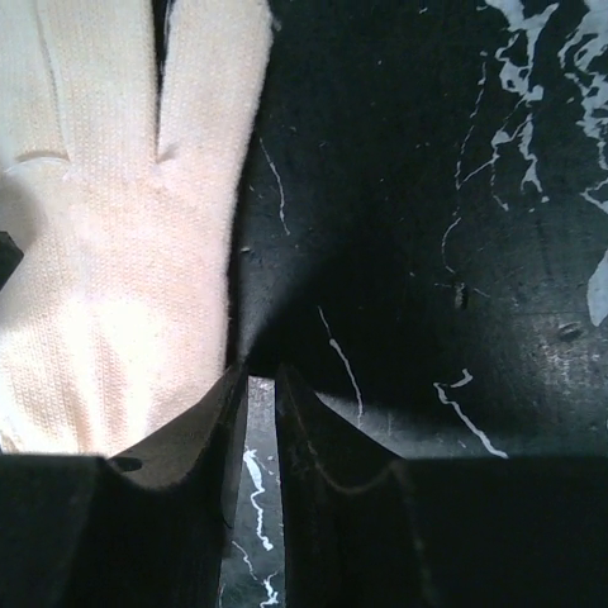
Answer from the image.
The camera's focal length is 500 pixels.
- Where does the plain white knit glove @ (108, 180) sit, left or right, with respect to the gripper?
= left
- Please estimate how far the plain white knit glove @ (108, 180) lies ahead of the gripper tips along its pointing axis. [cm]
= 3.5
